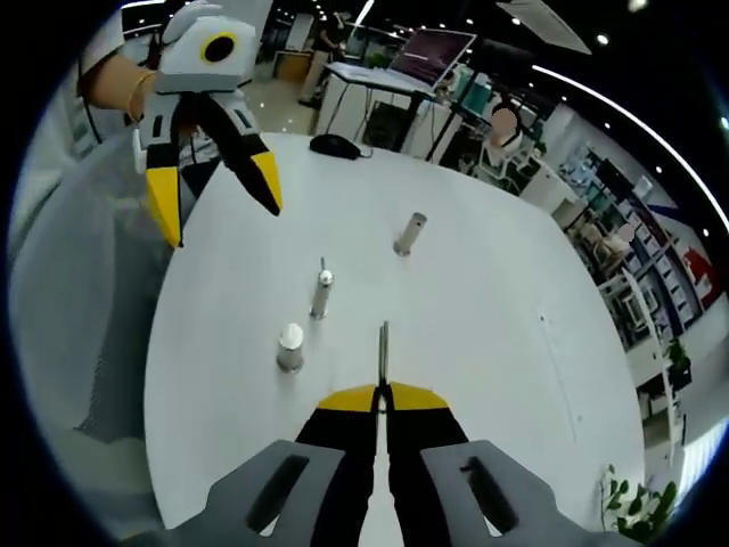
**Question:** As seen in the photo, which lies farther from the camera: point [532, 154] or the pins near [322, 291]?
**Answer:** point [532, 154]

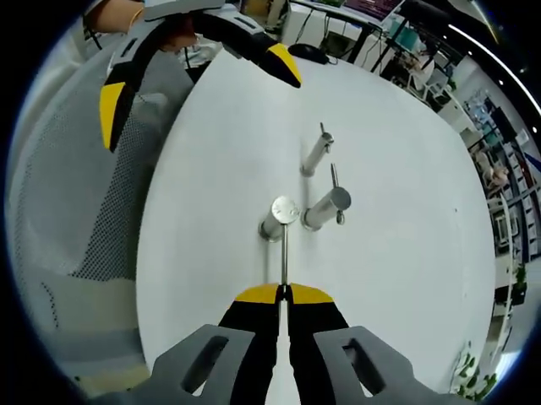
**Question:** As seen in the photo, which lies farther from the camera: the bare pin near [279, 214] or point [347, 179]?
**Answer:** point [347, 179]

